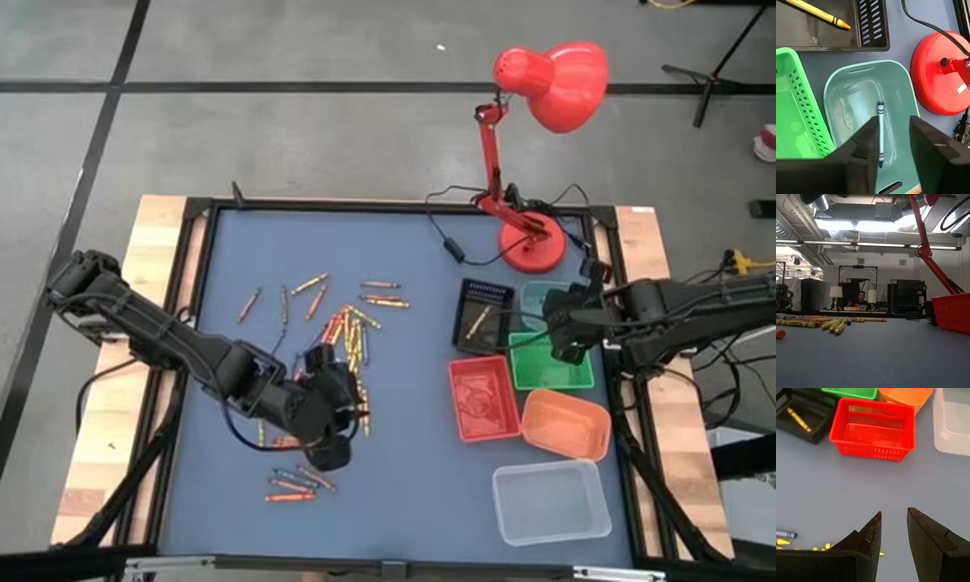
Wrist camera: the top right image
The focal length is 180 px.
hand lateral shift for the teal tray located at 841,97 - 0.06 m left.
forward gap from the jaw tips along the approach axis to the teal tray located at 841,97 - 0.12 m.
